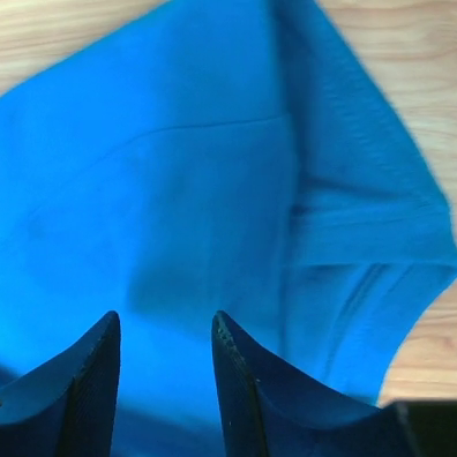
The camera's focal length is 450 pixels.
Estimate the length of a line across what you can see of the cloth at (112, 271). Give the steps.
Real size ≈ 15.0 cm
Edges: (4, 96), (222, 448)
Size in pixels = √((222 - 4)² + (448 - 96)²) = 414 px
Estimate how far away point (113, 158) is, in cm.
13.8
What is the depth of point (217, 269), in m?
0.15
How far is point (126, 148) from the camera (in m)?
0.14
